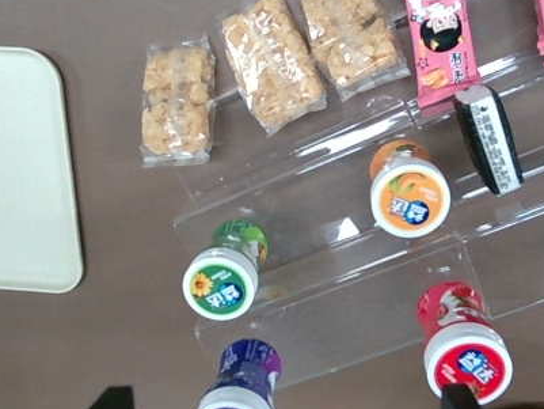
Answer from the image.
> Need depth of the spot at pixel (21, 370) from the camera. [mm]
675 mm.
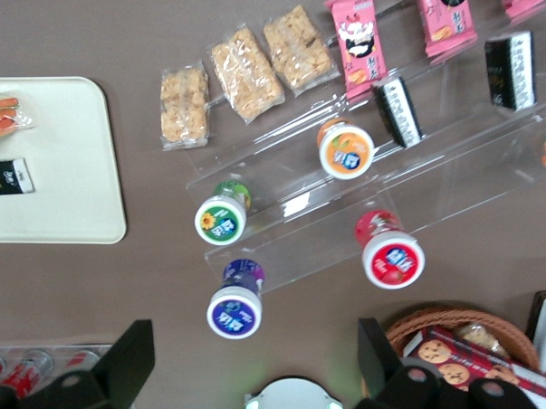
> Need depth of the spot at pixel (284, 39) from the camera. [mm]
444 mm.
